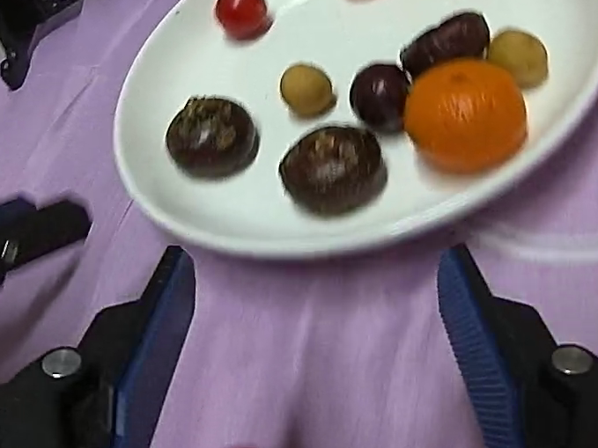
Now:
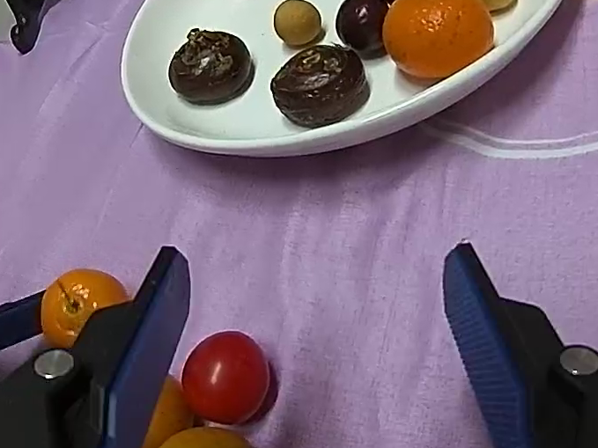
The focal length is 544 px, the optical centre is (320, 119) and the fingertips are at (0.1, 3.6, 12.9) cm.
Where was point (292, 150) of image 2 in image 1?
[305, 256]
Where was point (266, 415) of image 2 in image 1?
out of view
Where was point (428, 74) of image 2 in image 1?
[454, 164]
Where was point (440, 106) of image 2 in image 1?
[468, 209]
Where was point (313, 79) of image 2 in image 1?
[326, 170]
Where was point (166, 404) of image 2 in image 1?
out of view
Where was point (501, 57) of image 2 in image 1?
[537, 152]
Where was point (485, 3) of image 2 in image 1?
[515, 79]
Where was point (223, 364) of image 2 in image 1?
out of view
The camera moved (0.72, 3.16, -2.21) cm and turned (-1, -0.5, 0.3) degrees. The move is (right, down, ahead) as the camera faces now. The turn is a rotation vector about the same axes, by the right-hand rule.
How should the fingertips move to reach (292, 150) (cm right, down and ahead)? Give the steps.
Match in image 1: (305, 256)
Lens distortion: small
Without the rotation = (305, 256) rotated by (1, 0.5, -0.3) degrees = (310, 246)
Parallax in y = 246 - 150 = 96 px
Pixels from centre = 246 - 119 = 127 px
Depth = (focal length * move down - pixels from centre * move ahead) / parallax = (544 * 3.16 - 127 * (-2.21)) / 96 = (1719.04 - (-280.67)) / 96 = 1999.71 / 96 = 20.8 cm
Right of the camera = (x - centre x) * depth / focal length = (292 - 320) * 20.8 / 544 = -1.1 cm
Down from the camera = (y - centre y) * depth / focal length = (150 - 119) * 20.8 / 544 = 1.2 cm
From the fingertips = (right, down, depth) - fingertips = (-1.1, 1.2, 20.8) - (0.1, 3.6, 12.9) = (-1.2, -2.4, 7.9) cm
Between the fingers? no
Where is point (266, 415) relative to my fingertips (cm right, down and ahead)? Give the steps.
Match in image 1: out of view, so can't triangulate
Estimated depth: about 16.8 cm
Right of the camera: about -1.9 cm
Down from the camera: about 10.3 cm
From the fingertips = (right, down, depth) - fingertips = (-1.9, 10.3, 16.8) - (0.1, 3.6, 12.9) = (-2.0, 6.7, 3.9) cm
Between the fingers? no
